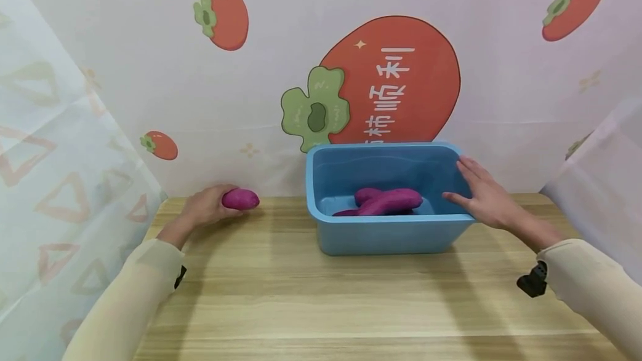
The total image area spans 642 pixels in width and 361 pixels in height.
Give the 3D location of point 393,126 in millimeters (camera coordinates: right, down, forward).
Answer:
(153, -126, 605)

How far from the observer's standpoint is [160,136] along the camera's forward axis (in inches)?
22.20

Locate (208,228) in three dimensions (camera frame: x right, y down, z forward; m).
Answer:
(-0.272, 0.129, 0.691)

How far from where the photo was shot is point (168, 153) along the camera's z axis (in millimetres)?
597

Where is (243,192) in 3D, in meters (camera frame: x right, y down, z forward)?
(-0.173, 0.030, 0.637)

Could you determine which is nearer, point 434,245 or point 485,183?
point 485,183

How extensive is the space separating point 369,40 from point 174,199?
24.60 inches

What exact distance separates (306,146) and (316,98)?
0.449 ft

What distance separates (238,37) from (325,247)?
455 millimetres

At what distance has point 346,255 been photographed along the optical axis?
624 mm

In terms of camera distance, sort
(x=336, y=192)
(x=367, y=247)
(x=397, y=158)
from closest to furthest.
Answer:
(x=367, y=247) < (x=397, y=158) < (x=336, y=192)

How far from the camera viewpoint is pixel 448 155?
25.17 inches

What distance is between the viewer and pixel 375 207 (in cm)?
60.9

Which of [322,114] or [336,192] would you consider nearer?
[322,114]

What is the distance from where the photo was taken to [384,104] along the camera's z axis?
555 mm

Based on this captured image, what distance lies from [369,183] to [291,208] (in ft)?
0.68

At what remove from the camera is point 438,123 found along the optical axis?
597 millimetres

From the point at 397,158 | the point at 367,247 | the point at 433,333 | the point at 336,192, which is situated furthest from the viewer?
the point at 336,192

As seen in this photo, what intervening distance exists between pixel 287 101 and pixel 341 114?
4.49 inches

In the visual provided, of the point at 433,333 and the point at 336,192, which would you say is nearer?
the point at 433,333

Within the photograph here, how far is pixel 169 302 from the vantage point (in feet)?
1.83

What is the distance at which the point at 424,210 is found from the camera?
722mm

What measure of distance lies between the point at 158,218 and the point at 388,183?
57.1cm
